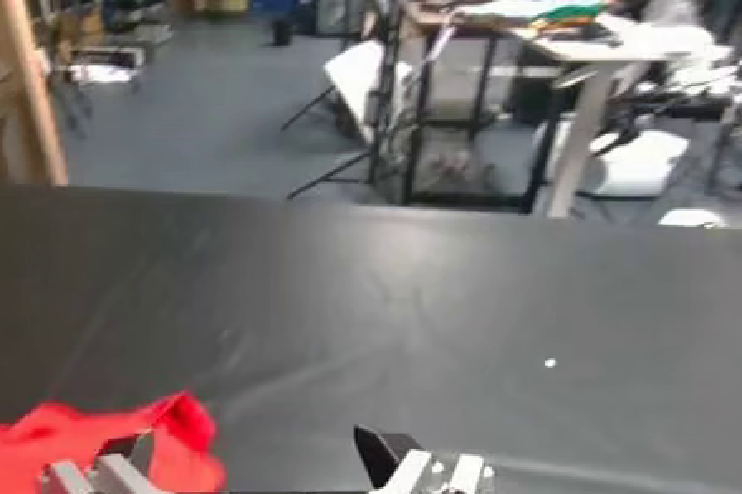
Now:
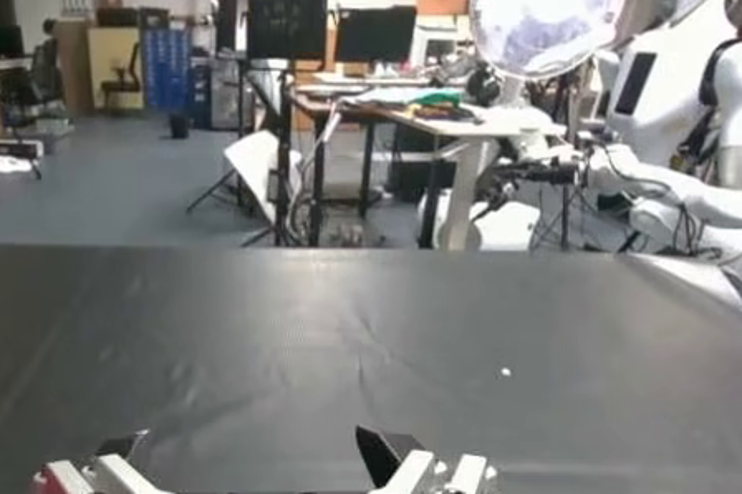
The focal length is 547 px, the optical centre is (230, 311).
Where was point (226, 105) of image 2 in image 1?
[333, 10]
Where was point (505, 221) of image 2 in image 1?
[638, 155]
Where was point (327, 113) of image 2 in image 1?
[438, 27]
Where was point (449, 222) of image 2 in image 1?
[567, 157]
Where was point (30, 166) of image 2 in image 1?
[129, 76]
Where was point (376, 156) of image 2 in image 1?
[496, 71]
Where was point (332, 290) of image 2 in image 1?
[392, 257]
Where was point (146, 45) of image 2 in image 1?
out of view
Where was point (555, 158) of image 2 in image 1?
[707, 88]
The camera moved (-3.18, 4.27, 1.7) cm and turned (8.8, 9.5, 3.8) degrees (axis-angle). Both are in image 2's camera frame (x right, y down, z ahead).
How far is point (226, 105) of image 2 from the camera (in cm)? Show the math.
In image 1: (333, 10)
Lens distortion: small
With the camera's turn undone = (333, 10) rotated by (-8.8, -9.5, -3.8) degrees = (221, 112)
Shift in y = 112 - 105 = 7 px, too small to triangulate
Depth ~ 584.2 cm
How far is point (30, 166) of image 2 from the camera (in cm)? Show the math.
In image 1: (129, 76)
Lens distortion: small
With the camera's turn undone = (129, 76) rotated by (-8.8, -9.5, -3.8) degrees = (26, 172)
Shift in y = 172 - 166 = 6 px, too small to triangulate
Depth ~ 434.8 cm
